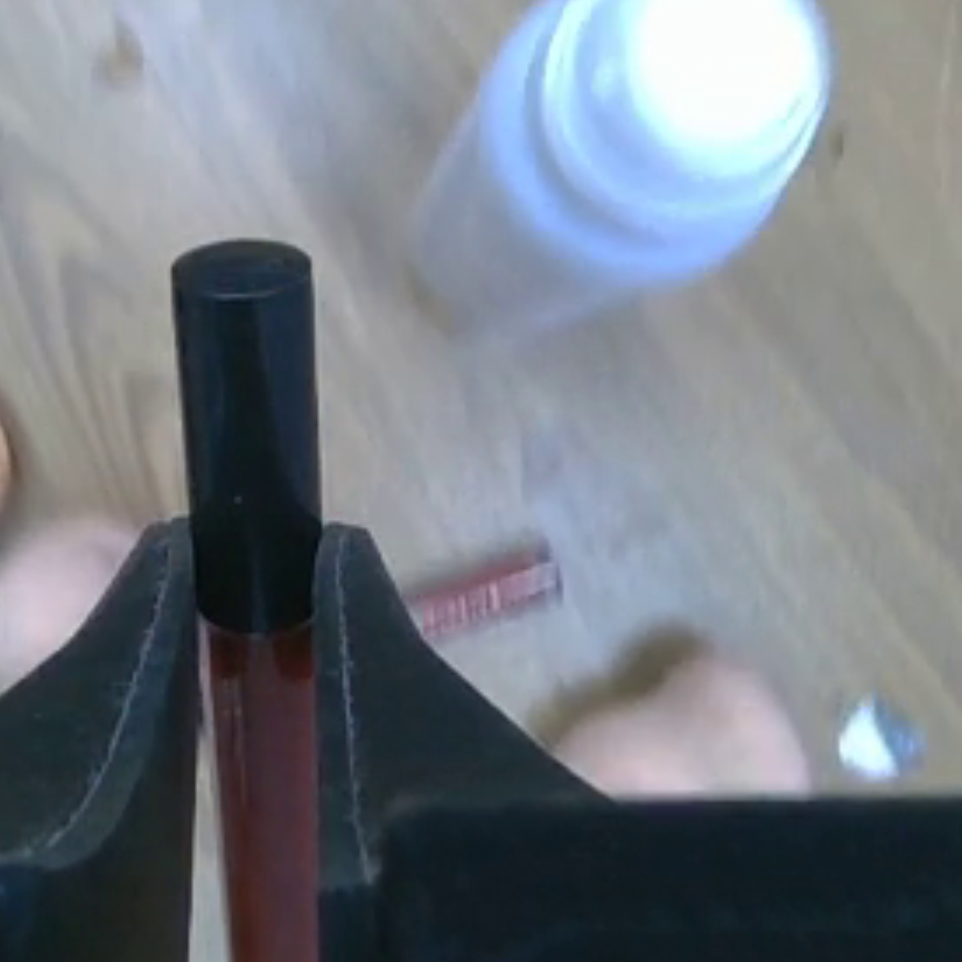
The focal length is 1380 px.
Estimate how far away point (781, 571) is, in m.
0.30
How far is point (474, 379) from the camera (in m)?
0.30
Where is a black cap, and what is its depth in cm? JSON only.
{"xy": [236, 292], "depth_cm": 12.6}
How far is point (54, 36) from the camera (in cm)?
30.5
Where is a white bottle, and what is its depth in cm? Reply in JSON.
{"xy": [634, 134], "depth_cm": 15.5}
